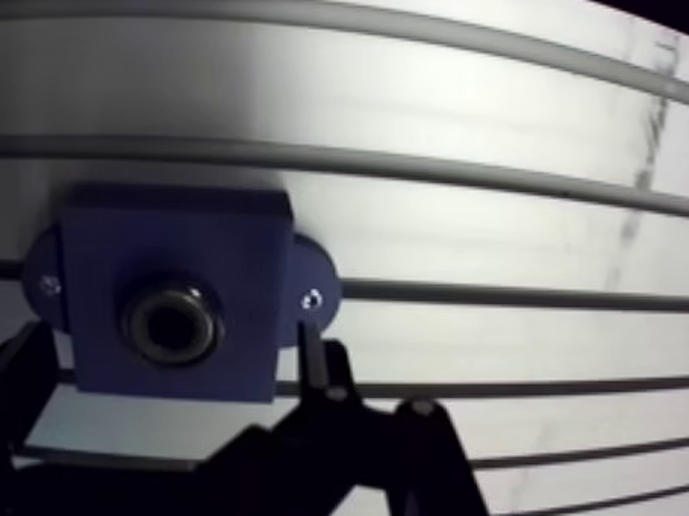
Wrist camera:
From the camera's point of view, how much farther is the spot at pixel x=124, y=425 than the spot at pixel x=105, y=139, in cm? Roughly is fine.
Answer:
Just about 5 cm.
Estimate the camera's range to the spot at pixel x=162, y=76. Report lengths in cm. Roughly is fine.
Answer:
The camera is 18 cm from the spot at pixel x=162, y=76.
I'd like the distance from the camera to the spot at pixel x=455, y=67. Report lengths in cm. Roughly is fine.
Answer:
About 19 cm.
